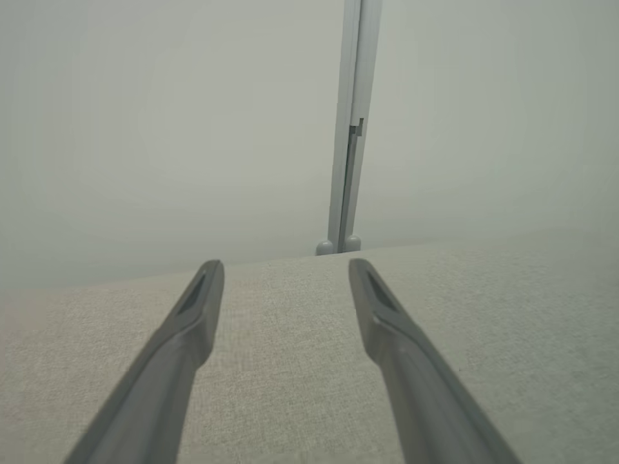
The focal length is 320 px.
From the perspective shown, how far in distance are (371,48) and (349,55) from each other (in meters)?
0.046

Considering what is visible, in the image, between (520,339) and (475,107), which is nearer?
(520,339)

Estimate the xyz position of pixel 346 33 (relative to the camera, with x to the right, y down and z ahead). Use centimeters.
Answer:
(6.7, -35.8, 57.6)

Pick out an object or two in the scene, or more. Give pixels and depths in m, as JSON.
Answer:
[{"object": "post", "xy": [349, 129], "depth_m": 0.660}]

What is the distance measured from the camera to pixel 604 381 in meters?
0.240

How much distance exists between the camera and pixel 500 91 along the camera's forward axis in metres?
0.709

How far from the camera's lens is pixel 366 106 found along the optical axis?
646 mm

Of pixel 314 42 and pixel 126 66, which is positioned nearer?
pixel 126 66

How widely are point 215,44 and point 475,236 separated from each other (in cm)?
77.0

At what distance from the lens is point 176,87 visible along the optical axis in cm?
52.6

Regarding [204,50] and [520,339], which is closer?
[520,339]

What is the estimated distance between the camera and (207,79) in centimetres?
53.6

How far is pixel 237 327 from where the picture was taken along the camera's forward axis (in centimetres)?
27.6

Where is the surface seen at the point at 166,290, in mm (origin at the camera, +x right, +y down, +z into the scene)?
(-156, 65, 335)

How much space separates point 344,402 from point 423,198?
64.7 cm

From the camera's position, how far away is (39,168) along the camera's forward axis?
508mm

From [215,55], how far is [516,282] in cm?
55.5

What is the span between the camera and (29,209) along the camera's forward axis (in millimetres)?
526
